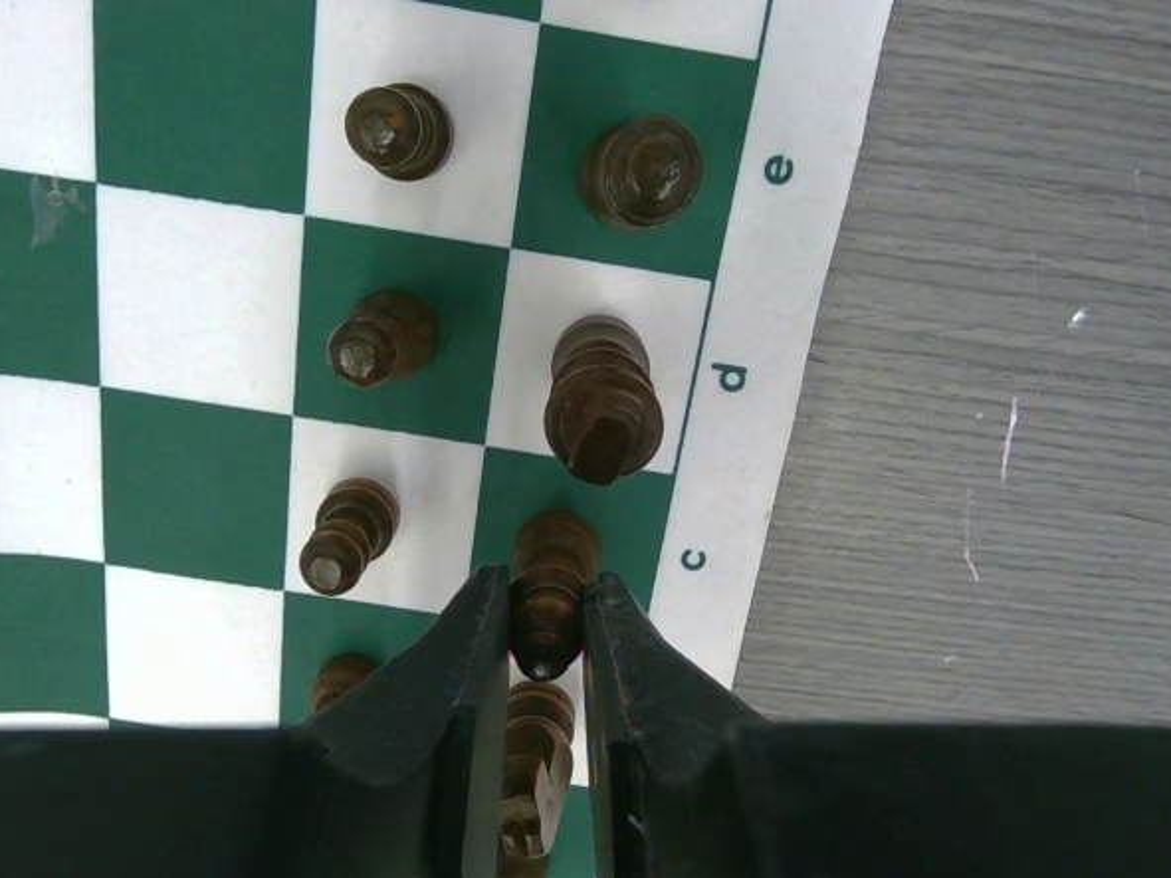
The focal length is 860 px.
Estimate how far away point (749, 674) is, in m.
0.182
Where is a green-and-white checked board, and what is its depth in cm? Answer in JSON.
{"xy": [48, 425], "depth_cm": 16.3}
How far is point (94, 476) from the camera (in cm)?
16.7
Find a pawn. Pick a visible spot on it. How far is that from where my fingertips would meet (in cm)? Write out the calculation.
Where the fingertips would meet: at (542, 590), depth ~ 14.9 cm
Pawn: at (357, 516), depth ~ 15.8 cm
Forward = object depth - fingertip depth = 15.8 - 14.9 = 0.9 cm
Right of the fingertips ~ -3.4 cm
Down from the fingertips ~ -1.2 cm
Straight-line distance = sqrt(forward**2 + right**2 + down**2) = sqrt(0.9**2 + (-3.4)**2 + (-1.2)**2) = 3.7 cm
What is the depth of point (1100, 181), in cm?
15.0
